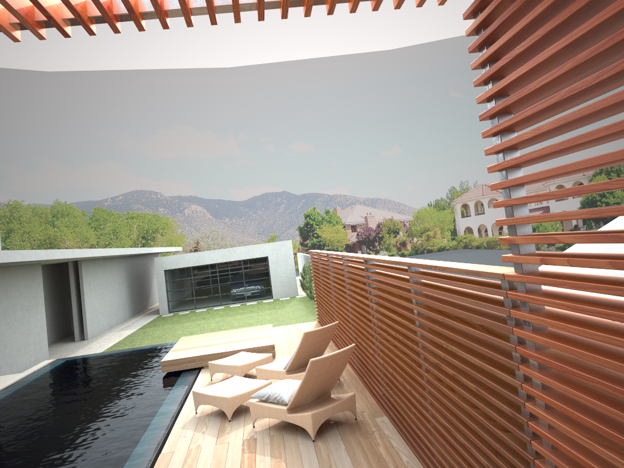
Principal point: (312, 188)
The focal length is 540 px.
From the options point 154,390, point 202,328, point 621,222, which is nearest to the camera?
point 154,390

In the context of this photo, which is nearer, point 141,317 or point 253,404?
point 253,404

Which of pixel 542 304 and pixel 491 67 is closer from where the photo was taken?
pixel 542 304

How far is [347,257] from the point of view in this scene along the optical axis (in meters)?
7.97

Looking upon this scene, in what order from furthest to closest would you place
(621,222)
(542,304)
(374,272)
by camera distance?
1. (621,222)
2. (374,272)
3. (542,304)

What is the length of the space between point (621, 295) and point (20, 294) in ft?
53.5

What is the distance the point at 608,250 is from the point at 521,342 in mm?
11651

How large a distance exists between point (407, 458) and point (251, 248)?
22.5 m

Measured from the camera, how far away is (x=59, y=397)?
877 centimetres

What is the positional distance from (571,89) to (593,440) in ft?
4.27

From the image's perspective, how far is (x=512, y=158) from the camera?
2335 millimetres

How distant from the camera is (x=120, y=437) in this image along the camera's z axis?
635cm

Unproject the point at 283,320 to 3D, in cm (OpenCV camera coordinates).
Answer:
(-99, 453, 1847)

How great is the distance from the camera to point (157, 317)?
25.4 metres

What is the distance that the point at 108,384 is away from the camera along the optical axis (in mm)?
9230

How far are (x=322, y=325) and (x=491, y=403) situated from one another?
958 centimetres

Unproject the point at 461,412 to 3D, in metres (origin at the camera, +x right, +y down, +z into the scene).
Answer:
(0.96, 1.43, 3.45)

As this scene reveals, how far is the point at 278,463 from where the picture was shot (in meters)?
5.00

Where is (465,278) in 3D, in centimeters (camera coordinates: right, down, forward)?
(96, 56, 336)

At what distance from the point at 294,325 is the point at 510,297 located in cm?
1093

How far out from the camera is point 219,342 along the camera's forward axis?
10.5 metres

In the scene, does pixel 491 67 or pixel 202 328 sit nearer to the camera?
pixel 491 67

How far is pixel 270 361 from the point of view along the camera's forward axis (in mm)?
8512
